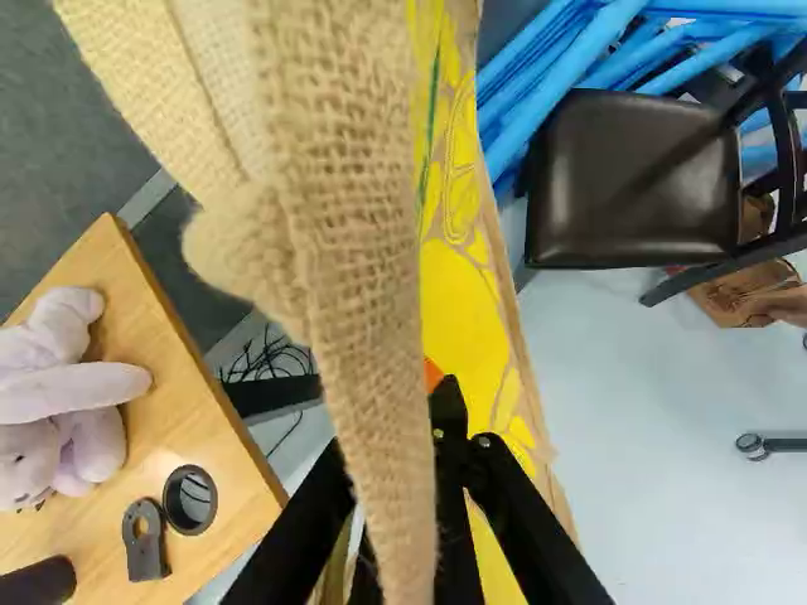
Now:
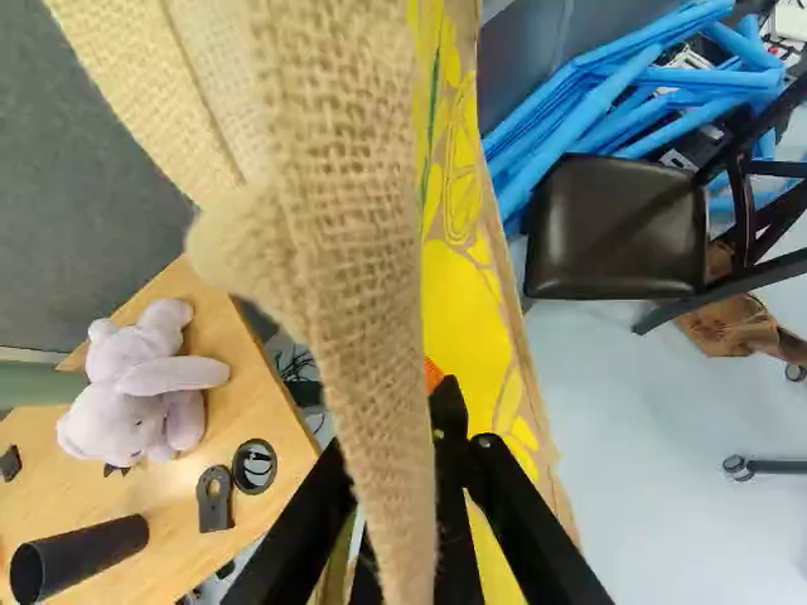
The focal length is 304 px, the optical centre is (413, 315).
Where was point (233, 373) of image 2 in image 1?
[157, 381]
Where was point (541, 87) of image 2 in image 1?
[536, 19]
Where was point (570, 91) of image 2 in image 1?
[568, 25]
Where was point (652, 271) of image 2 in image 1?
[676, 232]
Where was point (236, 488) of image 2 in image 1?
[169, 527]
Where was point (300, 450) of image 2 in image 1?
[245, 478]
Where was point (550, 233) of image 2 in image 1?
[553, 190]
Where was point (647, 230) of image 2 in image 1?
[668, 182]
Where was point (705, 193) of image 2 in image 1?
[737, 136]
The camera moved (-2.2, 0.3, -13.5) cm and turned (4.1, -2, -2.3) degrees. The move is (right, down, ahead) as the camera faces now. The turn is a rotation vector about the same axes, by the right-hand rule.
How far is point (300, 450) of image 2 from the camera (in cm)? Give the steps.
Match in image 1: (245, 478)
Lens distortion: small
Corrected for the turn = (245, 478) rotated by (-4.1, 2, 2.3) degrees = (245, 497)
Parallax in x = 245 - 300 = -55 px
Pixels from centre = 245 - 413 = -168 px
Depth = (focal length * move right - pixels from centre * move ahead) / parallax = (304 * (-2.2) - (-168) * (-13.5)) / (-55) = (-668.8 - 2268) / (-55) = -2936.8 / (-55) = 53.4 cm
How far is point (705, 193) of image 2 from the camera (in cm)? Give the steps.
Match in image 1: (737, 136)
Lens distortion: too large to triangulate
Estimated depth: about 75.9 cm
